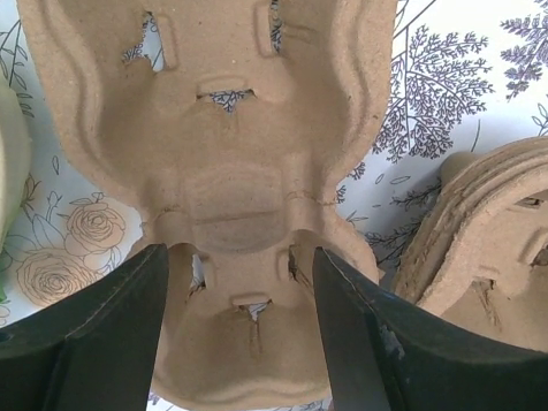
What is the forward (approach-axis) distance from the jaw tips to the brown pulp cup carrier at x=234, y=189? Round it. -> 2 centimetres
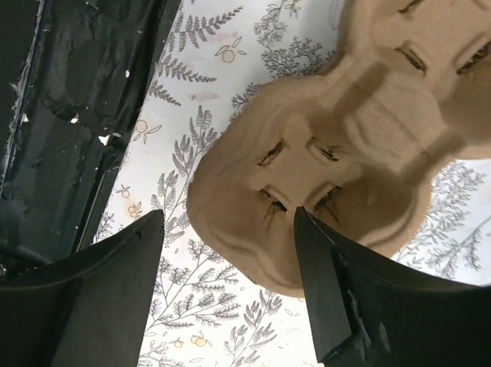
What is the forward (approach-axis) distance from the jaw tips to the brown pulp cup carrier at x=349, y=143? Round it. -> 3 centimetres
